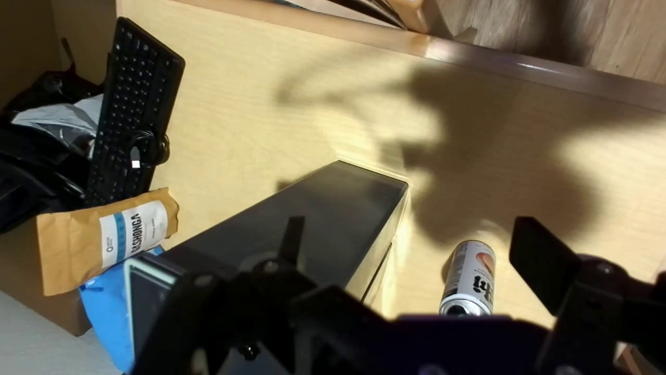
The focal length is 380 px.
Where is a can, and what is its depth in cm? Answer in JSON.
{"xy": [471, 275], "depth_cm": 45.1}
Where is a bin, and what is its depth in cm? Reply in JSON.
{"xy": [333, 208], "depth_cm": 42.0}
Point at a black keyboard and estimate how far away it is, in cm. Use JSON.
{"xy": [135, 109], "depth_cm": 68.6}
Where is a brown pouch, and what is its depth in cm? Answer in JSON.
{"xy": [104, 234], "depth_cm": 66.7}
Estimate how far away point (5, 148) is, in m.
0.81
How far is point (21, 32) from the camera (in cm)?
86.2
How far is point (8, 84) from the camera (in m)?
0.88
